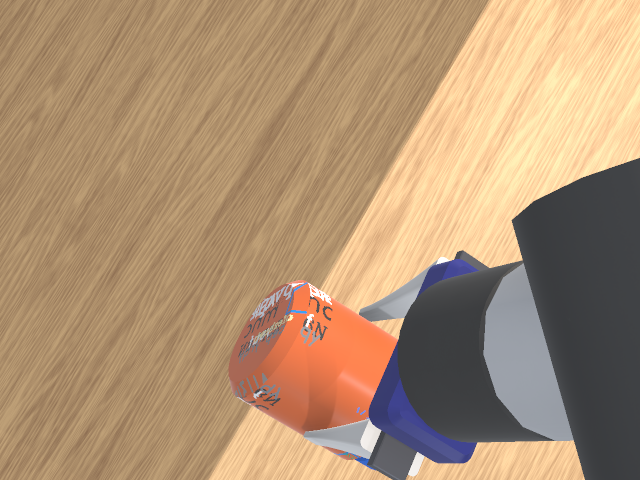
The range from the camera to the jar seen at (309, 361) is 2 feet.
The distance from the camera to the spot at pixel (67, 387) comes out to 6 feet.
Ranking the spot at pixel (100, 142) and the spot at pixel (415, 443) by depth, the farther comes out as the spot at pixel (100, 142).
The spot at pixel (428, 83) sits 6 feet from the camera.
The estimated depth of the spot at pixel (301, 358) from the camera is 2 feet.
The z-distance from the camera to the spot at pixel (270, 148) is 6 feet.
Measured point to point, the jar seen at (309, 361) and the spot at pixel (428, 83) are 5 feet apart.
